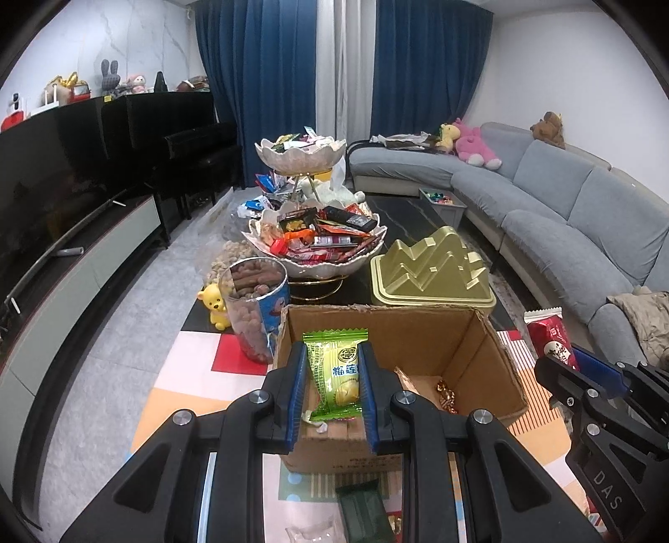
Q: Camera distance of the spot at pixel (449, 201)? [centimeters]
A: 156.4 cm
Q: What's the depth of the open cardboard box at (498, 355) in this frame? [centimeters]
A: 23.1 cm
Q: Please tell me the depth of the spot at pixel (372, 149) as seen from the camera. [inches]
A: 69.6 in
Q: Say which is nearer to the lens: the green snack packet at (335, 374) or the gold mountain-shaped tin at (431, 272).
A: the green snack packet
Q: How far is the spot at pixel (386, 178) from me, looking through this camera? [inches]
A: 67.8 in
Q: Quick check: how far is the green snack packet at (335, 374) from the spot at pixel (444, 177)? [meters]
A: 1.919 m
